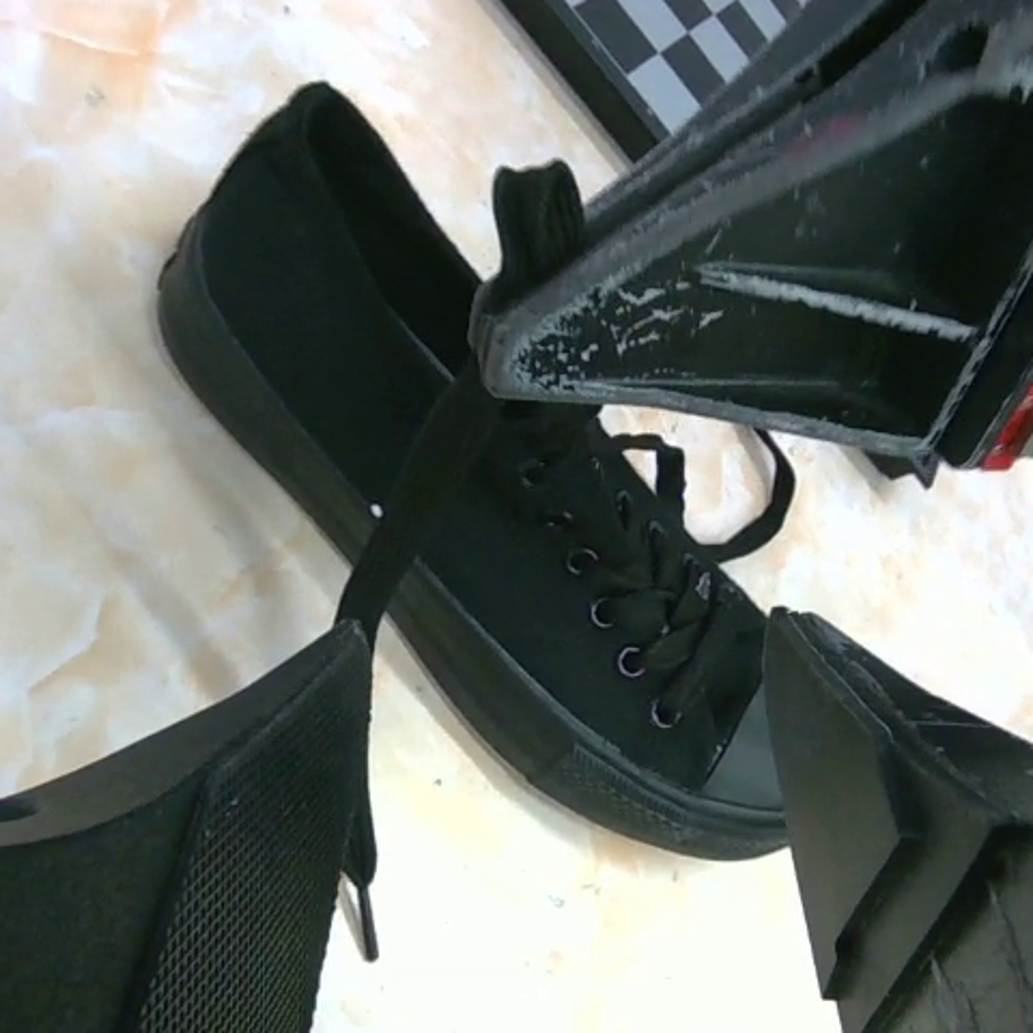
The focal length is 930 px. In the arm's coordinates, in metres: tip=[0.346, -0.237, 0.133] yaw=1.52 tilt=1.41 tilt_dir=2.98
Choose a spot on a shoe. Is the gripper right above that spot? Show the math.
Shoe: pixel (579, 625)
Where the gripper would land: (306, 777)
Gap right in the picture ≈ 0.058 m
Gap up in the picture ≈ 0.043 m
Picture right, in the arm's axes = (cos(yaw), sin(yaw)) = (cos(1.52), sin(1.52)) = (0.051, 0.999)
Picture up, in the arm's axes = (-sin(yaw), cos(yaw)) = (-0.999, 0.051)
Move = gap right × picture right + gap up × picture up = 0.058 × (0.051, 0.999) + 0.043 × (-0.999, 0.051) = (-0.040, 0.060) m
Goal = tip + move = (0.346, -0.237) + (-0.040, 0.060) = (0.306, -0.177) m
Distance to move = √((-0.040)² + 0.060²) = 0.072 m
Lined up (within 0.02 m)? 0.072 ≥ 0.02, so no
